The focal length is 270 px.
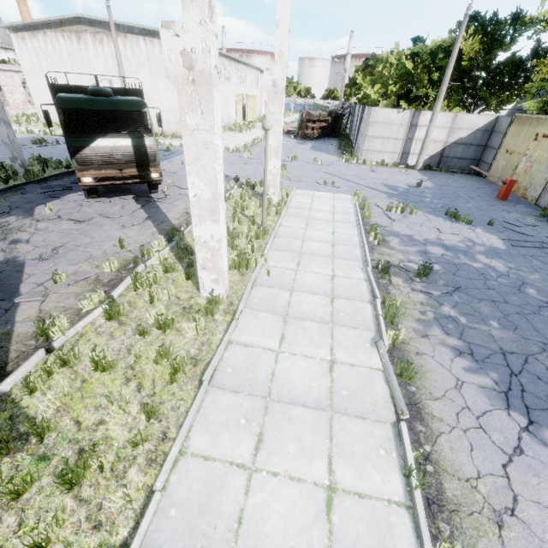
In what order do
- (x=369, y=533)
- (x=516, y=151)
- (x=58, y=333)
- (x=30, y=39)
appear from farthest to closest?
(x=30, y=39)
(x=516, y=151)
(x=58, y=333)
(x=369, y=533)

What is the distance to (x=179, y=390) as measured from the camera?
4.43 metres

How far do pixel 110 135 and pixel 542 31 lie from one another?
2558cm

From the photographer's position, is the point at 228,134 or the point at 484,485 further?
the point at 228,134

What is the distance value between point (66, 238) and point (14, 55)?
299 feet

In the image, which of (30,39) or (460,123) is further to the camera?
(30,39)

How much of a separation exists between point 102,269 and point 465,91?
25.5m

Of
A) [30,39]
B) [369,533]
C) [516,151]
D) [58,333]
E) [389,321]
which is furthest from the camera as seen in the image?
[30,39]

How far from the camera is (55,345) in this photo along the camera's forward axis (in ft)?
16.2

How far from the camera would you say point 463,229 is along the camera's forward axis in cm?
1098

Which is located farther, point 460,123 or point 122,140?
point 460,123

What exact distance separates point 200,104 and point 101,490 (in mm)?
5470

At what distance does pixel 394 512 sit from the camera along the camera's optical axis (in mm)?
3258

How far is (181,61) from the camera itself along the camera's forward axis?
161 inches

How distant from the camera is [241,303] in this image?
6125mm

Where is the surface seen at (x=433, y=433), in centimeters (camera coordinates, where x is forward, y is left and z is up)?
(407, -237, -237)

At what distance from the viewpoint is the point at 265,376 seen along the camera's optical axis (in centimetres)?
474

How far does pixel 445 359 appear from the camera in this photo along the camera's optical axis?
5277 millimetres

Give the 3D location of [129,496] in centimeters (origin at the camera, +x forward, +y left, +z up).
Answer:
(319, 168, -259)

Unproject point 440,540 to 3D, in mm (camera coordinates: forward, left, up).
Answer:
(3068, -1865, -2987)

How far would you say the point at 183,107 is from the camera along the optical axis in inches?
174

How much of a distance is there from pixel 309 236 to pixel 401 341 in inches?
199

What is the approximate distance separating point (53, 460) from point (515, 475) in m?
6.07
